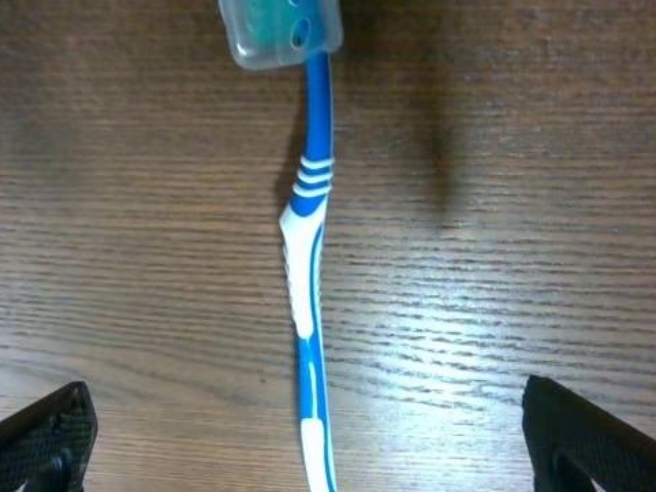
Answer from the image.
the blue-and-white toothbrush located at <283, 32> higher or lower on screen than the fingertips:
higher
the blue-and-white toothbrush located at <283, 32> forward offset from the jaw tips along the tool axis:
1.3 in
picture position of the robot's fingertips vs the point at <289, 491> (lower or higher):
higher
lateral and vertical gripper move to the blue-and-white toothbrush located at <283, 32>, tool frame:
left by 0.1 in and up by 2.9 in
